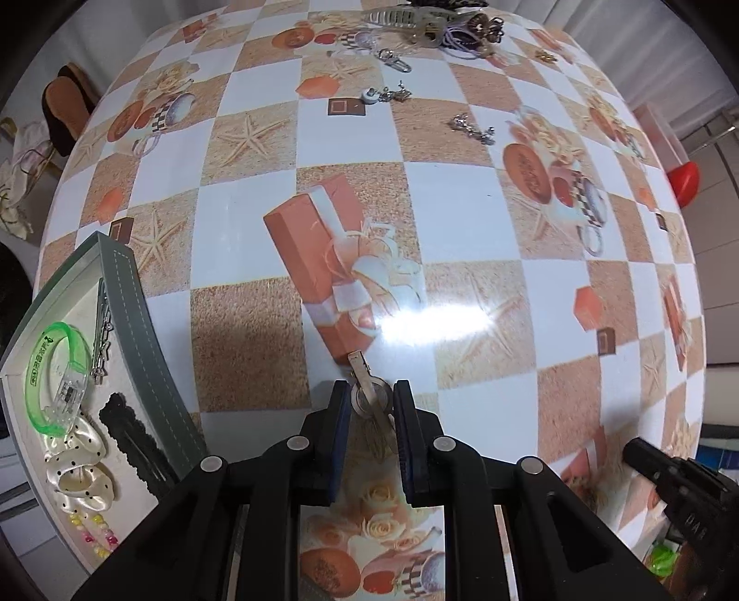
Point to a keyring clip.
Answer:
(395, 59)

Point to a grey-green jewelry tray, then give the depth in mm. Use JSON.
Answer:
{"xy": [138, 318], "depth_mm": 113}

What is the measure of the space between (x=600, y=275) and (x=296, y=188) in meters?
0.216

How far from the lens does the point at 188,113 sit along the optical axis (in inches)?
5.65

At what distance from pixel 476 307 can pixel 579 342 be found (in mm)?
83

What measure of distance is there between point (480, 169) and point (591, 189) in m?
0.115

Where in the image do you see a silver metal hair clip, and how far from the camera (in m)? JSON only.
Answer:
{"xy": [366, 383], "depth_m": 0.131}

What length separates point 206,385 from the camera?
12.7cm

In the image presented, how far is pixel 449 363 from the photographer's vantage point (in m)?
0.141

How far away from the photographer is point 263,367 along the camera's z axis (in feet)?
0.431

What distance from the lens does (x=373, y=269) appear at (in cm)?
14.3

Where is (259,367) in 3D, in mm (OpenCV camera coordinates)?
(-56, 26, 131)

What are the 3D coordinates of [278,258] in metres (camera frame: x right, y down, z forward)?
(-0.048, -0.030, 0.139)

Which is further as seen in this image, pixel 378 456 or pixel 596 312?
pixel 596 312

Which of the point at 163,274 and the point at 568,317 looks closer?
the point at 163,274

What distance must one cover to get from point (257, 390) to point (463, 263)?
127mm

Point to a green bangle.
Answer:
(55, 370)

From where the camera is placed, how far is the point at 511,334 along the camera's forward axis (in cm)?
14.6

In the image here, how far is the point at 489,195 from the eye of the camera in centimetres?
15.6

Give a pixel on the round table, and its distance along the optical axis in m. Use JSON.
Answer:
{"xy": [439, 208], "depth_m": 0.151}

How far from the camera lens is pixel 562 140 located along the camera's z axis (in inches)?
6.82

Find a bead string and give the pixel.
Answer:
[94, 531]

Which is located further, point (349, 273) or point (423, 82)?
point (423, 82)
